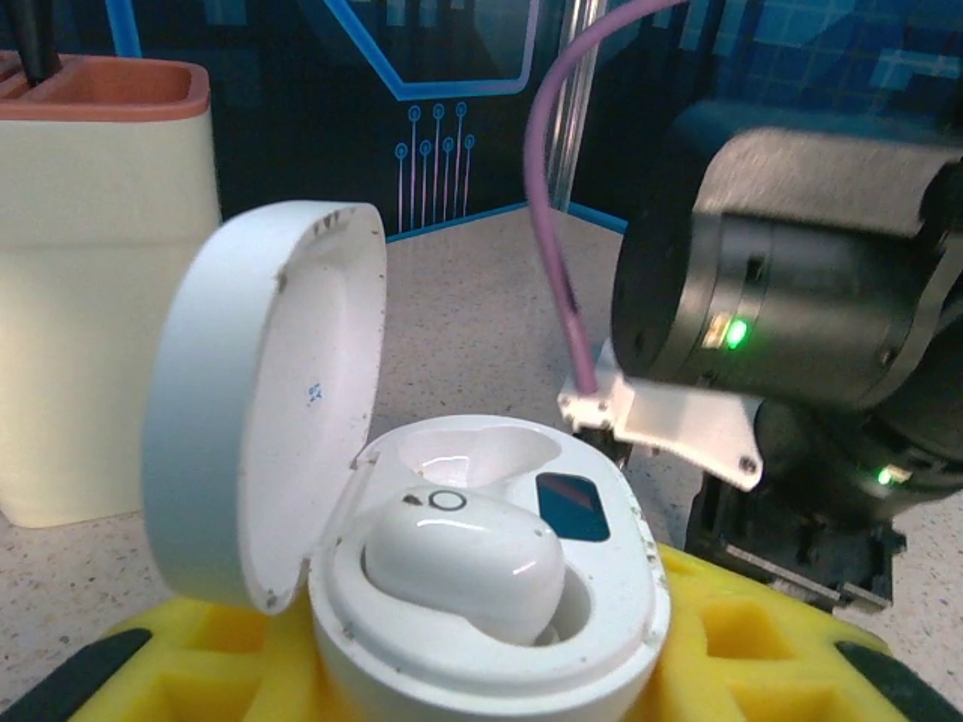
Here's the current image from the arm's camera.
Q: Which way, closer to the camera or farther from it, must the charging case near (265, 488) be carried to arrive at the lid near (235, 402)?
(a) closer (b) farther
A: a
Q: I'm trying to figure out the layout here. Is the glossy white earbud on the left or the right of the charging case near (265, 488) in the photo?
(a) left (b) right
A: b
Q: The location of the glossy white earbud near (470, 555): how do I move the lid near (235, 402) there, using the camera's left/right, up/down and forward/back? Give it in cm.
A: Right 1.8 cm; down 1.5 cm; forward 1.1 cm.
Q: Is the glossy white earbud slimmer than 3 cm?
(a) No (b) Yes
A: b
